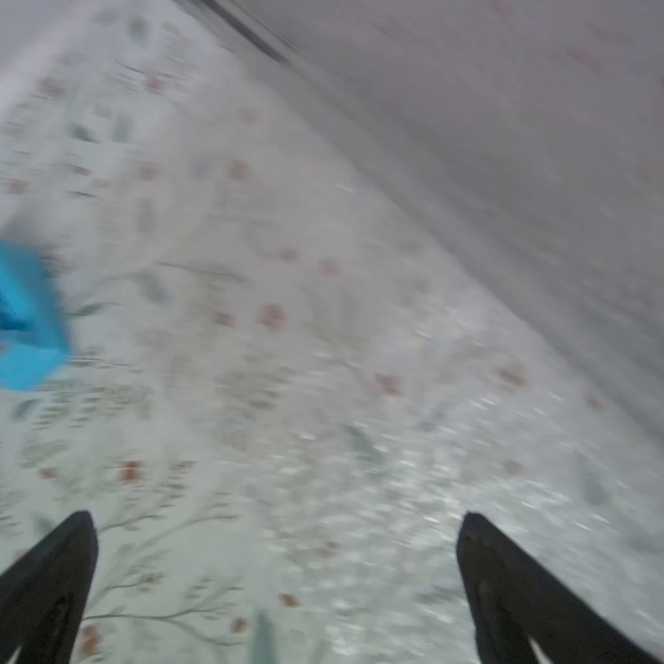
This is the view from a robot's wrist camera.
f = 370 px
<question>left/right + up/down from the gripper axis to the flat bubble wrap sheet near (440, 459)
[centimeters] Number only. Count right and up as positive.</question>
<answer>8.4, -5.8</answer>
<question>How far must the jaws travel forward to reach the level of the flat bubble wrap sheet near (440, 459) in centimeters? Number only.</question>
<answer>8.4</answer>
